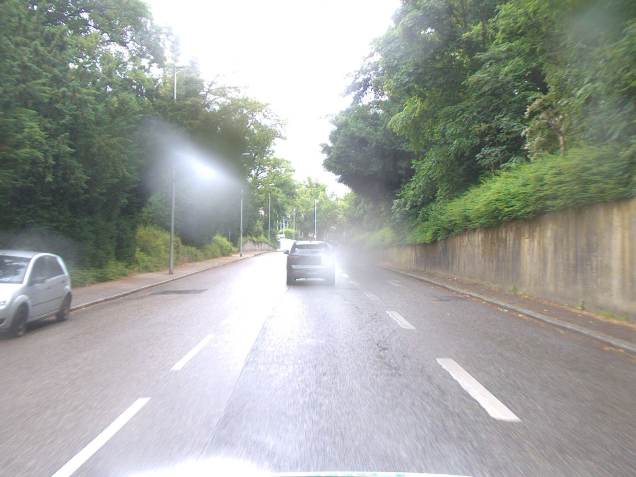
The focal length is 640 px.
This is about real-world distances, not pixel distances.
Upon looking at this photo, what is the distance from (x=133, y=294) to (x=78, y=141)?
5.23 m

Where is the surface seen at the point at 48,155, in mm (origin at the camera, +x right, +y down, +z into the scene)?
(-7786, -2278, 18555)

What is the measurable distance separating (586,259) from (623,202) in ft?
6.59

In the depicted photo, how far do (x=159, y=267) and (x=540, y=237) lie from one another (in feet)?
74.4

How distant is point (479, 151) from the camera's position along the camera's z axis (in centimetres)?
2582

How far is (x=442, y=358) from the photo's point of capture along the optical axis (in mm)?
8909

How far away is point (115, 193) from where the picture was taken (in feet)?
82.5

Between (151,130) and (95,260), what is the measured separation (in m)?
7.07

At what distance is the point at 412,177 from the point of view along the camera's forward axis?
41433mm

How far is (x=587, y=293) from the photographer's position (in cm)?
1412

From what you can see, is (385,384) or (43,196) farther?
(43,196)

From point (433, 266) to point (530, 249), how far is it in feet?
46.1

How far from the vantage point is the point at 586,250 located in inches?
557

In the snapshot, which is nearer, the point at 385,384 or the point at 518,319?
the point at 385,384

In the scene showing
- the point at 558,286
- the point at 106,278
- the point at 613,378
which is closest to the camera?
the point at 613,378

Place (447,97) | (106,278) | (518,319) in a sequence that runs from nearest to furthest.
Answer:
1. (518,319)
2. (106,278)
3. (447,97)

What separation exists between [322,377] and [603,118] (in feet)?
27.4

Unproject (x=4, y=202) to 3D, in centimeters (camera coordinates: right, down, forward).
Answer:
(-875, -95, 1799)

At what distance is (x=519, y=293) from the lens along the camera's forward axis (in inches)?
737

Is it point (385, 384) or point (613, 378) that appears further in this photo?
point (613, 378)

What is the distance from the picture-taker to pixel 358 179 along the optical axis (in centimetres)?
4203

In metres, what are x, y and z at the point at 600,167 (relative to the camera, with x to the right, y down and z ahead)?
(5.79, -1.38, 13.09)

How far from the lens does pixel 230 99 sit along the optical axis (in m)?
43.8
